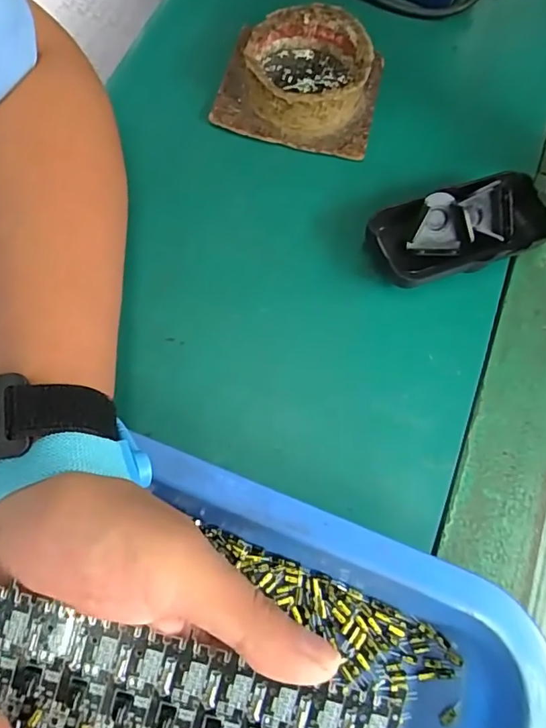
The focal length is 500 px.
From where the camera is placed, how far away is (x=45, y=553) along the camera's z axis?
0.532ft

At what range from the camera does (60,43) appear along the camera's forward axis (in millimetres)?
269

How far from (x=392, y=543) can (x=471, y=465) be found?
0.257ft

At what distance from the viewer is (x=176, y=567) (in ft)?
0.536

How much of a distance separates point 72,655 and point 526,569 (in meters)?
0.223

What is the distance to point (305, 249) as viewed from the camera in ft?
1.057

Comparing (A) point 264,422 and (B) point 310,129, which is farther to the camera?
(B) point 310,129

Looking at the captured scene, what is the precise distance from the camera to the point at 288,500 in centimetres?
24.0

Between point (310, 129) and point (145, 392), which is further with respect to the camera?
point (310, 129)

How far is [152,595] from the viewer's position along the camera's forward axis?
161 mm

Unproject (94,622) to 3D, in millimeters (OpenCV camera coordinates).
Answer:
(-61, 89, 175)

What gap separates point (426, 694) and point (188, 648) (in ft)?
0.448

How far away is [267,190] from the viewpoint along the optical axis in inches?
13.15

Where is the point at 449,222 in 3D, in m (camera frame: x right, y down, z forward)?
(0.110, -0.089, 0.313)

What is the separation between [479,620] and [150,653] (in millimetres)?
143

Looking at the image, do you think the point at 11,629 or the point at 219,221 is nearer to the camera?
the point at 11,629

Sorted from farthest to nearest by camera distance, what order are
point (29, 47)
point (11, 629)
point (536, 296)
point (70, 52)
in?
point (536, 296) > point (70, 52) > point (29, 47) > point (11, 629)

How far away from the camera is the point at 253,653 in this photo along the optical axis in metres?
0.165

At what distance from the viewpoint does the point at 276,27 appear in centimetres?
33.7

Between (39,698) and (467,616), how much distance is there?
0.175 meters

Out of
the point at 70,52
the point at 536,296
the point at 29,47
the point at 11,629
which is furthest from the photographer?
the point at 536,296

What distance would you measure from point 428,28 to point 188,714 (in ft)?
1.513

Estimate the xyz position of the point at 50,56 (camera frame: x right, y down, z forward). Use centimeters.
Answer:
(-12.2, -16.9, 26.2)
